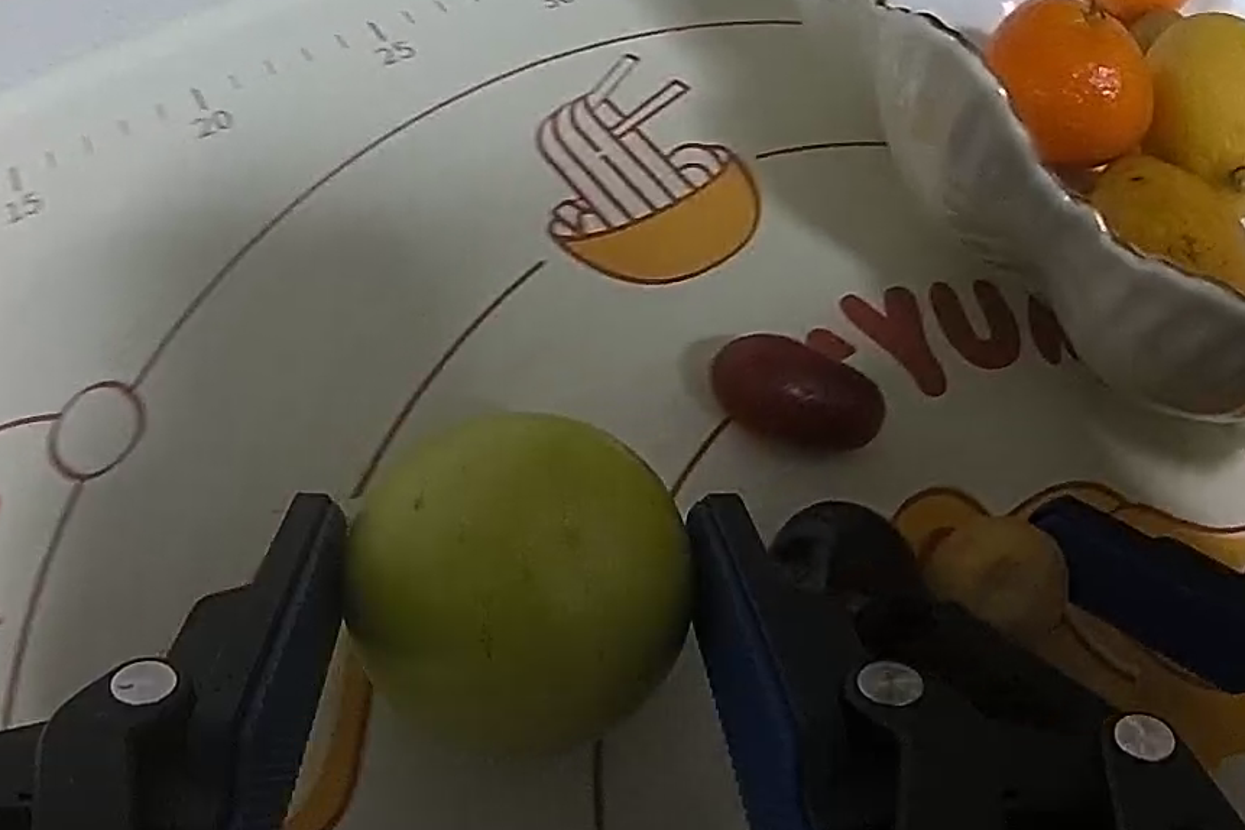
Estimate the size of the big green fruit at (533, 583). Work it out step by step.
True size ≈ 4.3 cm
Opposite edges: (346, 583), (689, 583)
Size in pixels = 689 − 346 = 343 px
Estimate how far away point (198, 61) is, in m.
0.21
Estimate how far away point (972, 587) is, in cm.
12.8
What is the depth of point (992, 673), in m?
0.11
